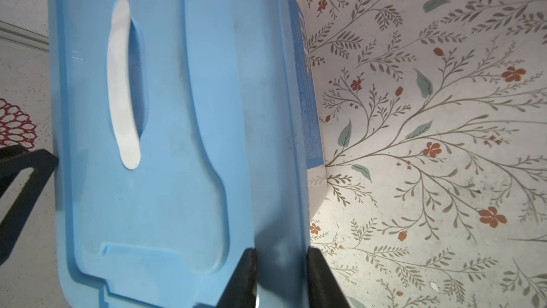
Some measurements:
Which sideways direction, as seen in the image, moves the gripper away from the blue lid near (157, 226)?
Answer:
Right
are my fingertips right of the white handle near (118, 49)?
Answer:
Yes
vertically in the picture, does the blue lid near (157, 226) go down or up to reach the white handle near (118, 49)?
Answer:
Up
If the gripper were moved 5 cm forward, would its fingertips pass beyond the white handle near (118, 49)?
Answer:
No
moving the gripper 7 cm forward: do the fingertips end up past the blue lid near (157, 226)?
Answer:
Yes
